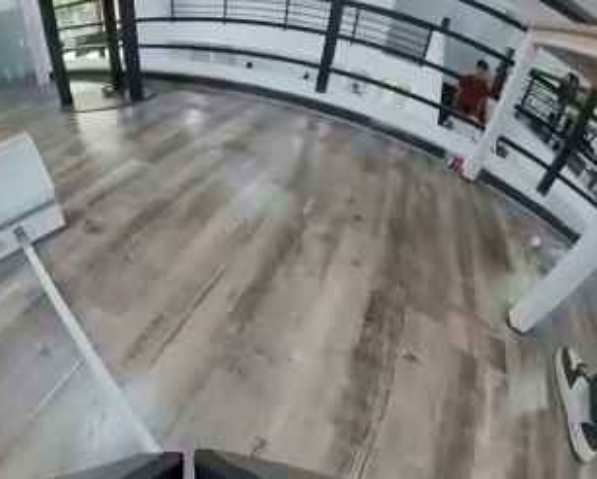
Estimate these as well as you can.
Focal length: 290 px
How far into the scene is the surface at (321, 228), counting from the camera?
From where the picture was taken, the surface at (321, 228) is about 804 millimeters away.
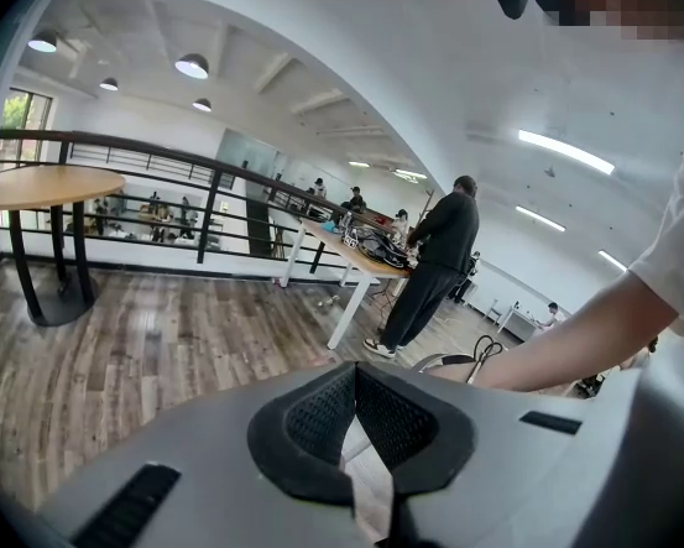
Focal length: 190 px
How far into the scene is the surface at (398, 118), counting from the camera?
From where the picture was taken, the surface at (398, 118) is about 1864 millimeters away.
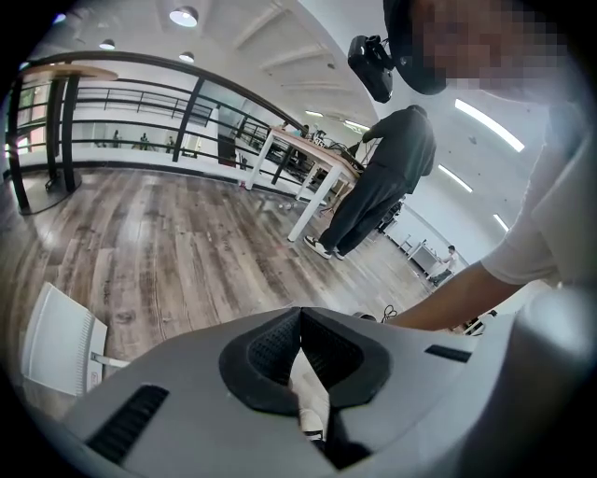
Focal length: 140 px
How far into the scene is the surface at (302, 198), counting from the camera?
From where the picture was taken, the surface at (302, 198) is about 2444 millimeters away.
